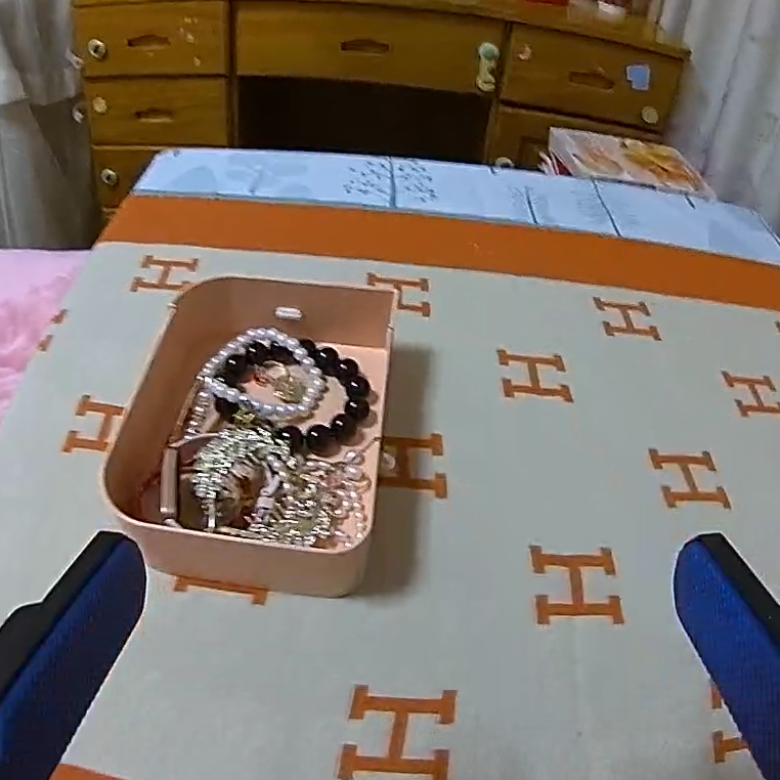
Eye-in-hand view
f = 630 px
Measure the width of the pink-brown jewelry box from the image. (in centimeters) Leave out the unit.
13.7

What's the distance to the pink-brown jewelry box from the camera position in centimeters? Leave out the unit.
38.9

